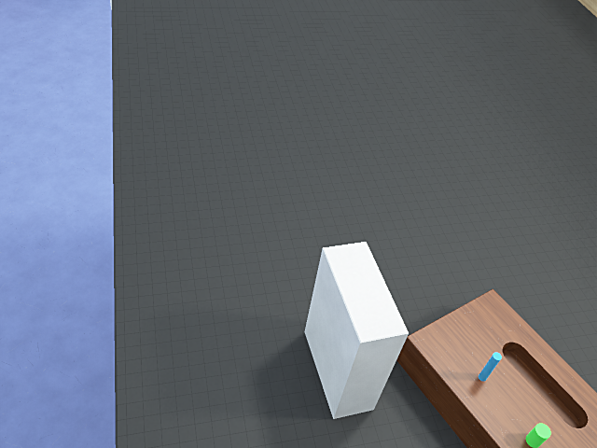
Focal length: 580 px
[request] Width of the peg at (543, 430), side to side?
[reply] 12 millimetres
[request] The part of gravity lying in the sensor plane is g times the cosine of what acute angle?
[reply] 47 deg
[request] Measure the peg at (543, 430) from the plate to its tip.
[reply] 19 millimetres
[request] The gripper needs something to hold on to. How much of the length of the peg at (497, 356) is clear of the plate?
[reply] 35 millimetres
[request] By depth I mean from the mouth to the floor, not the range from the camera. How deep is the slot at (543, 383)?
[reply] 14 millimetres
